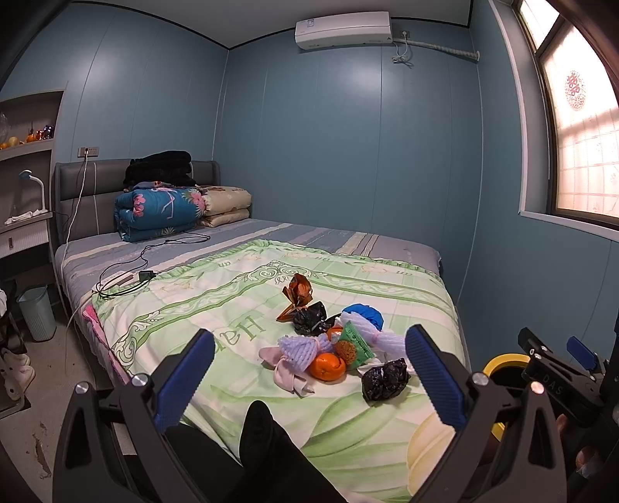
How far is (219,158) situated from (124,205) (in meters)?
1.41

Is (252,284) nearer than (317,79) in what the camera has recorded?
Yes

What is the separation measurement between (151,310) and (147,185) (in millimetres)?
1207

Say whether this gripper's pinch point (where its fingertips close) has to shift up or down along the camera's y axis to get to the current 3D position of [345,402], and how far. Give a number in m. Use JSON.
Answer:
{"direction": "down", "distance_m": 0.180}

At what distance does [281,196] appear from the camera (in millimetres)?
2176

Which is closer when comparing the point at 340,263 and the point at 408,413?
the point at 408,413

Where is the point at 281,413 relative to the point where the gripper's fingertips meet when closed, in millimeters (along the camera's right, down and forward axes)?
(-41, 184, 166)

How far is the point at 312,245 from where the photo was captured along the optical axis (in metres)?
1.43

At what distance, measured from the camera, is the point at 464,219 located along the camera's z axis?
1.54 metres

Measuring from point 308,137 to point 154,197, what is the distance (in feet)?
4.52

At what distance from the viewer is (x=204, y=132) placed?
2.19 m

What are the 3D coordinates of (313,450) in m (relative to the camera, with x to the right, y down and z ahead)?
(0.005, 0.250, 0.245)

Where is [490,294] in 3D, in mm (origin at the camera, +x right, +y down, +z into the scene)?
(999, 171, 1029)

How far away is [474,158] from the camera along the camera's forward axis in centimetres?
137.5

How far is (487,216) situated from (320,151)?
1.44 meters

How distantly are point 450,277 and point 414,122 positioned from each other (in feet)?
4.22

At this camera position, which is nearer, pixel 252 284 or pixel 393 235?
pixel 252 284

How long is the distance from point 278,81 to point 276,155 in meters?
0.82

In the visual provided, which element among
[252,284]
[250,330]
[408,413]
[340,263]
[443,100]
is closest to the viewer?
[408,413]

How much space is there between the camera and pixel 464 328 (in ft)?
4.45

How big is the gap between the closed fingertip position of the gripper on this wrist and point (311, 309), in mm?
405

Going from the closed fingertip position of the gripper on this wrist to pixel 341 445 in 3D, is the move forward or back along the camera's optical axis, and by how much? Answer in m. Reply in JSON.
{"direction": "forward", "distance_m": 0.120}

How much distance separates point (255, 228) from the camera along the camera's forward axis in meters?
1.87

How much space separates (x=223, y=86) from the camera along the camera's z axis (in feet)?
6.98

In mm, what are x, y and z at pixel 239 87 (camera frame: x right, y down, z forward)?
(-788, -1974, 2046)

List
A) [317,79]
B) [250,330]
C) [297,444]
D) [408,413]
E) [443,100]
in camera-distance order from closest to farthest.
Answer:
[297,444]
[408,413]
[250,330]
[443,100]
[317,79]

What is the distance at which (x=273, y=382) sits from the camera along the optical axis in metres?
0.36
